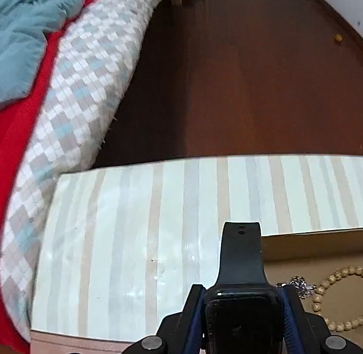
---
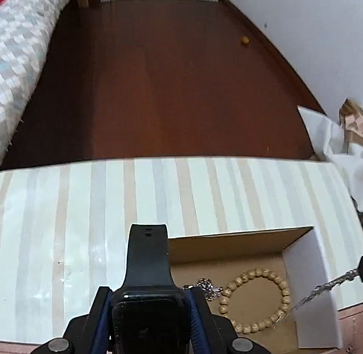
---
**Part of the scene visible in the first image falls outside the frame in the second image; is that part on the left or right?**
Left.

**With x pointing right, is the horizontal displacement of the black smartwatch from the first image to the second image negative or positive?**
Negative.

